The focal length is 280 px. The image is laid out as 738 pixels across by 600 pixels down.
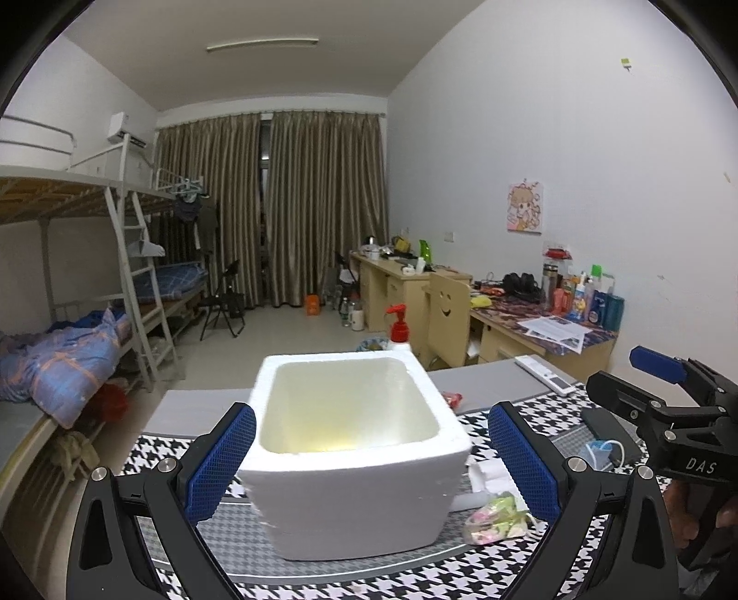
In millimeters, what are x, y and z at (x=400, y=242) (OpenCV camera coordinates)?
(319, -863, 3007)

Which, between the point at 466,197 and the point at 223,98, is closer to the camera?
the point at 466,197

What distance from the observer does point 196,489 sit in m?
0.058

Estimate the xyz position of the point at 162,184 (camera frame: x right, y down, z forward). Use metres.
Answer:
(-2.678, -1.751, 2.597)

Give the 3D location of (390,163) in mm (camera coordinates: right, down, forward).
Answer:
(258, -2126, 3412)

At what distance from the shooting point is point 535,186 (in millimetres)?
1265

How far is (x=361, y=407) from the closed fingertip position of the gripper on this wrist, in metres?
0.215

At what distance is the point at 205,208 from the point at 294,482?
3559 mm

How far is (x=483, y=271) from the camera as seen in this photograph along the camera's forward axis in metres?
1.869

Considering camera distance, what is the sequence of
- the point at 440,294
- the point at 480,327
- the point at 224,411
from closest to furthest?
the point at 224,411
the point at 480,327
the point at 440,294

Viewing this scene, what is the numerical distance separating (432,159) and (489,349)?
209.7cm

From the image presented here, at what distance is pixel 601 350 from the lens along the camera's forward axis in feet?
2.855

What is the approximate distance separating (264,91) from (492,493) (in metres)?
4.385

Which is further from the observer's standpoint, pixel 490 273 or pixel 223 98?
pixel 223 98

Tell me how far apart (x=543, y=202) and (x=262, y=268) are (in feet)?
11.138

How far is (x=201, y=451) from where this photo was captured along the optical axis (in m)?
0.070

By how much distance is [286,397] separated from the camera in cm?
30.4

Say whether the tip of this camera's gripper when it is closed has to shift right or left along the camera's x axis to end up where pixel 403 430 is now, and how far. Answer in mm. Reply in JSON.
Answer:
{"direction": "right", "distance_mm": 37}

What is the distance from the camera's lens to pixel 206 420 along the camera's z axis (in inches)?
16.37

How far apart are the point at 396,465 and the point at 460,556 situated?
17.6 cm

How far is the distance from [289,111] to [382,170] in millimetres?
1566

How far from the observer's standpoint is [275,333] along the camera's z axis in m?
2.808

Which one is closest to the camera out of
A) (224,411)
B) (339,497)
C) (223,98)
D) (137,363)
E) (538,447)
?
(538,447)

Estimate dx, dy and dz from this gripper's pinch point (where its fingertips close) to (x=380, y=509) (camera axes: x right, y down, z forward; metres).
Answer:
(0.007, 0.111, 0.055)

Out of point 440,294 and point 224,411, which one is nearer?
point 224,411

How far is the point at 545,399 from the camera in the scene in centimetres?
48.9

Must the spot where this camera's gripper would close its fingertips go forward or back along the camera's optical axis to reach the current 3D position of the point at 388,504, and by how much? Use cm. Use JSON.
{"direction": "forward", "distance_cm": 5.4}
